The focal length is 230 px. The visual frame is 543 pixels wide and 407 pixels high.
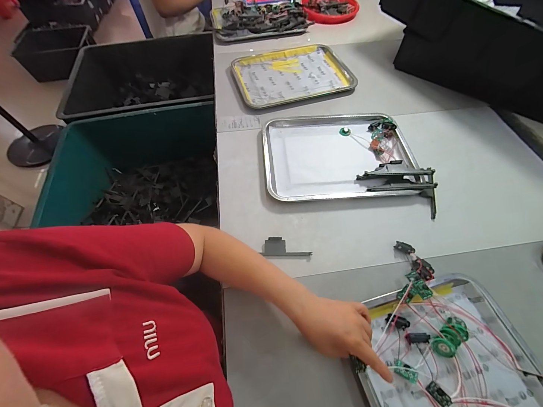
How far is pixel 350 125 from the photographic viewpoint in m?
0.620

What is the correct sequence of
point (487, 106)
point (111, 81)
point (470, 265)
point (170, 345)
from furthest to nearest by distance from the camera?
point (111, 81), point (487, 106), point (470, 265), point (170, 345)

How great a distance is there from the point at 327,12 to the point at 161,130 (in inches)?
31.36

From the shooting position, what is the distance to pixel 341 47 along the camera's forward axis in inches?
33.81

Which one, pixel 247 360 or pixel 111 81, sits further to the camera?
pixel 111 81

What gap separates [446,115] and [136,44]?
49.86 inches

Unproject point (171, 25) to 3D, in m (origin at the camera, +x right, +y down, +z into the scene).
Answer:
(-0.464, -0.823, 1.059)

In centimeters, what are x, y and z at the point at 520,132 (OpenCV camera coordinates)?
(68.9, -19.8, 63.3)

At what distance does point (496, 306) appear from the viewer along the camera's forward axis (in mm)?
375

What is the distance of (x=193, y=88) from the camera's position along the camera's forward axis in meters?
1.117

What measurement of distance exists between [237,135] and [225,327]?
0.448 m

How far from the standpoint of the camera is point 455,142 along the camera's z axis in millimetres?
585

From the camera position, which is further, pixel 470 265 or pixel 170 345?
pixel 470 265

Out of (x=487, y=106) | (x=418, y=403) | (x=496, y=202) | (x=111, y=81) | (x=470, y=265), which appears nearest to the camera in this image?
(x=418, y=403)

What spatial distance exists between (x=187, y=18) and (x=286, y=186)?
1.164 metres

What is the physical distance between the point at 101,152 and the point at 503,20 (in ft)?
4.053

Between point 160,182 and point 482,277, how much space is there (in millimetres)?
954

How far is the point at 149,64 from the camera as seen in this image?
3.519ft

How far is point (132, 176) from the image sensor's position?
882 mm

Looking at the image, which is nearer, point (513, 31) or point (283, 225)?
point (283, 225)

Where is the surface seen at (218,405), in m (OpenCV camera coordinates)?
(-0.057, 0.219, 0.247)

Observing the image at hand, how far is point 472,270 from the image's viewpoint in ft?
1.405

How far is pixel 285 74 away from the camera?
2.412 feet
